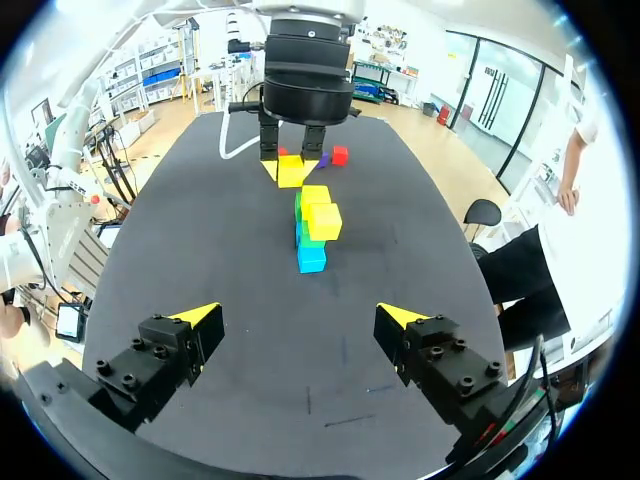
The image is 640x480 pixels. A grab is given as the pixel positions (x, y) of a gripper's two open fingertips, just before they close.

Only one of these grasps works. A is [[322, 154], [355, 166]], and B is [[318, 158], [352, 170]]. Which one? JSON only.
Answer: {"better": "A", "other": "slips"}

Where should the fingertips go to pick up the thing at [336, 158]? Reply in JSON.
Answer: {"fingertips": [[327, 157], [350, 160]]}

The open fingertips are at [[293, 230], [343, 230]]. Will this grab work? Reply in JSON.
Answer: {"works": true}

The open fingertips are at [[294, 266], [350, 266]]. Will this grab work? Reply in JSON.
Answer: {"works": false, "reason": "misses"}

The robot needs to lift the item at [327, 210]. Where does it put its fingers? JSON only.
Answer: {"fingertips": [[294, 200], [342, 247]]}

